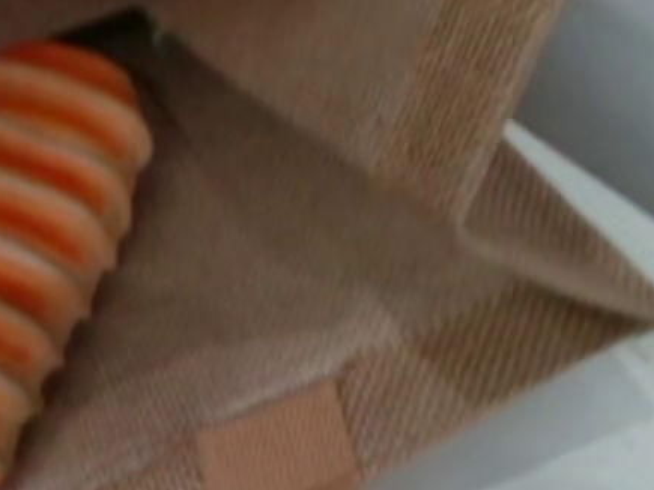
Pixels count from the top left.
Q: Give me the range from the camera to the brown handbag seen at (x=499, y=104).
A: Its depth is about 184 millimeters.
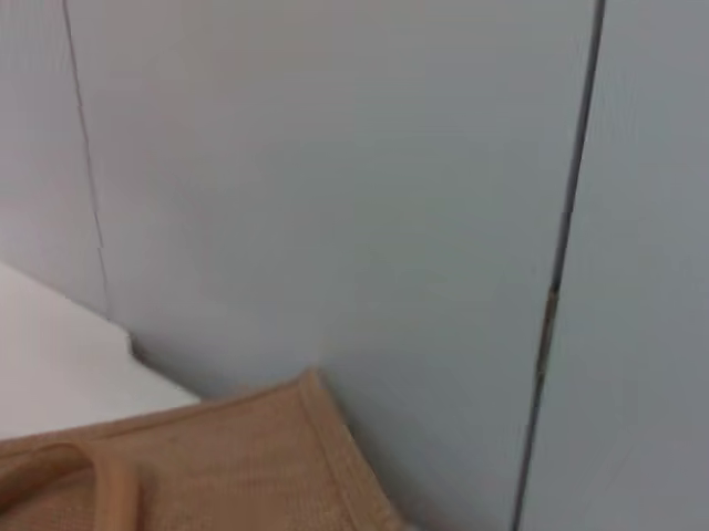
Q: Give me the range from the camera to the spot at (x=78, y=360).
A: Its depth is about 518 millimeters.
